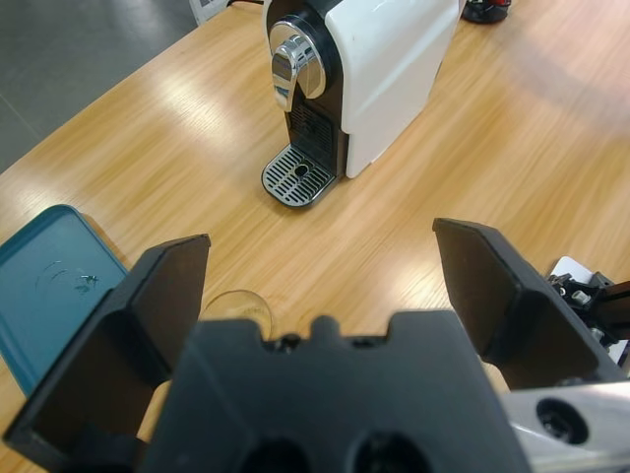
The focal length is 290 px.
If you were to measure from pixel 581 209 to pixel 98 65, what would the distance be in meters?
2.179

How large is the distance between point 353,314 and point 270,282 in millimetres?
112

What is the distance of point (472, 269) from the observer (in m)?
0.095

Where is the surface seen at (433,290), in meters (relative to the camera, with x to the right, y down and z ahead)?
(0.139, 0.043, 0.362)

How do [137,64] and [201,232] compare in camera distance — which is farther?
[137,64]

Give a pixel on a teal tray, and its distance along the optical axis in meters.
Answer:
(44, 290), 0.369 meters

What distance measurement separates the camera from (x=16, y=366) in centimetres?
33.9

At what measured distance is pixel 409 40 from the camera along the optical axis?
0.282 meters

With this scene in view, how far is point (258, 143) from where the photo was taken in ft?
1.433

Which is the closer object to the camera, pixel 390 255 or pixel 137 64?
pixel 390 255

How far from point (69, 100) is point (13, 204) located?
1.562 metres

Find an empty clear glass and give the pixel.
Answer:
(237, 306)

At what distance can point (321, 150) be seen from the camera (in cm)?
36.4

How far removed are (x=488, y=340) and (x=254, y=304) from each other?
1.013ft

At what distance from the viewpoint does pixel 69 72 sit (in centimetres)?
154.8

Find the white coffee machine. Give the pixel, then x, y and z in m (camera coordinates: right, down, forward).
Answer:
(379, 69), at (0.054, -0.174, 0.273)

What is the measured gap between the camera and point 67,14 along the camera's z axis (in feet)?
5.608

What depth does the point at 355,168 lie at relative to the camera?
39.3 cm

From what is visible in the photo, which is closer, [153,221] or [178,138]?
[153,221]

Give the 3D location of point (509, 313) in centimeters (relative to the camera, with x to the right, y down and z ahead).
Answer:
(4.9, 1.5, 7.7)
